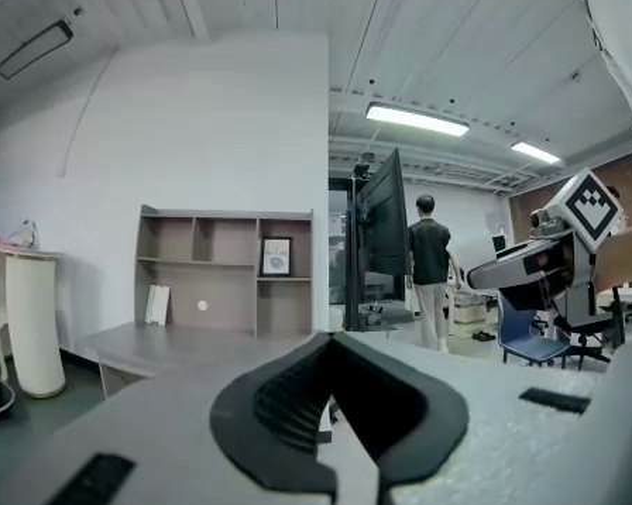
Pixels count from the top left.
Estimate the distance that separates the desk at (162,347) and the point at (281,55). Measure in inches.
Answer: 75
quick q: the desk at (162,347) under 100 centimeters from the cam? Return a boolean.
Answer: True
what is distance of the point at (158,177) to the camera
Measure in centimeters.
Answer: 106
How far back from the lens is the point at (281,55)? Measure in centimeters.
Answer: 118
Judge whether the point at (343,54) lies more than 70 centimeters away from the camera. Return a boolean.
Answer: True
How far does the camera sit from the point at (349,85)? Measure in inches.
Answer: 75
